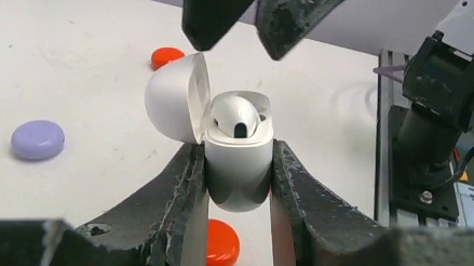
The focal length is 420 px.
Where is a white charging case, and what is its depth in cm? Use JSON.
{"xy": [178, 101], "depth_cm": 11.8}
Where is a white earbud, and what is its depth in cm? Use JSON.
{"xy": [235, 116], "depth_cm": 12.3}
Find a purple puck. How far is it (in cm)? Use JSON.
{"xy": [37, 138], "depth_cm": 41.9}
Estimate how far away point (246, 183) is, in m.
0.122
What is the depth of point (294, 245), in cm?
7.3
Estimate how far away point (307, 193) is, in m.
0.096
